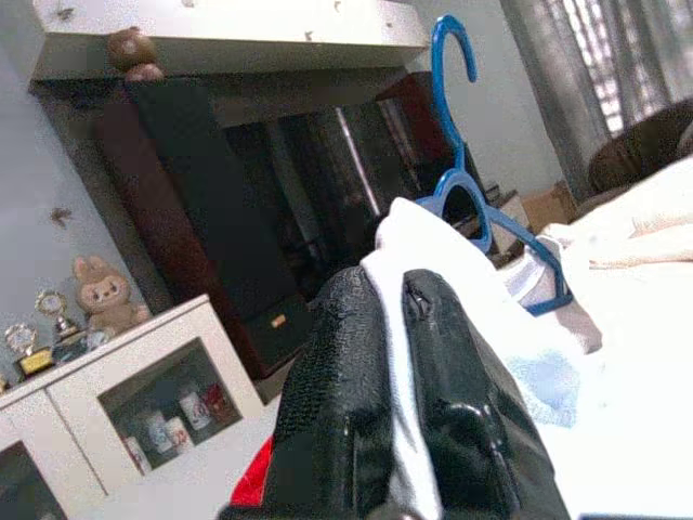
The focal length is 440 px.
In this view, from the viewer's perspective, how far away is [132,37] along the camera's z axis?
121.0cm

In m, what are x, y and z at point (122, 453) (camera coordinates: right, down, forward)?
(-0.472, 0.397, 0.882)

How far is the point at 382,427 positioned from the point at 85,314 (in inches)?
54.34

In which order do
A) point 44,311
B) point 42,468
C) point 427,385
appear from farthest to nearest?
point 44,311
point 42,468
point 427,385

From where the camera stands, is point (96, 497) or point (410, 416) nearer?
point (410, 416)

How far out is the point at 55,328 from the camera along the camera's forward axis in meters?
1.137

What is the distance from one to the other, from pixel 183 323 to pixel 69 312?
0.414 metres

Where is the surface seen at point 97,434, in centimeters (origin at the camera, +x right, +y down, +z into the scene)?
(-51.0, 35.1, 86.1)

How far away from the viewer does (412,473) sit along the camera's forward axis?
61 mm

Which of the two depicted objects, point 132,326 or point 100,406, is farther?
point 132,326

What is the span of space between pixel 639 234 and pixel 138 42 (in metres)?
1.305

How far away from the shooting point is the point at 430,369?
0.210 ft

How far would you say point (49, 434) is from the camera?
81.0 cm

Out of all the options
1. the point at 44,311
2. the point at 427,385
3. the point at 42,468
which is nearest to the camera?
the point at 427,385

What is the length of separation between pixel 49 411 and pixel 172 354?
25.6 cm

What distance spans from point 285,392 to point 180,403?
3.604ft

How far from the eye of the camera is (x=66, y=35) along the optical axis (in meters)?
1.162

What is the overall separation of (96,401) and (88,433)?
0.061 m

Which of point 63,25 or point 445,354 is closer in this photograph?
point 445,354

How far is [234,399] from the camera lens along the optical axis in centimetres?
108.2

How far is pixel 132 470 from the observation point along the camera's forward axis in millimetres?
885

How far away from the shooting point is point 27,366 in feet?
3.388

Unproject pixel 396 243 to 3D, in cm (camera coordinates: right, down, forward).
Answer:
(1.0, -0.4, 10.0)
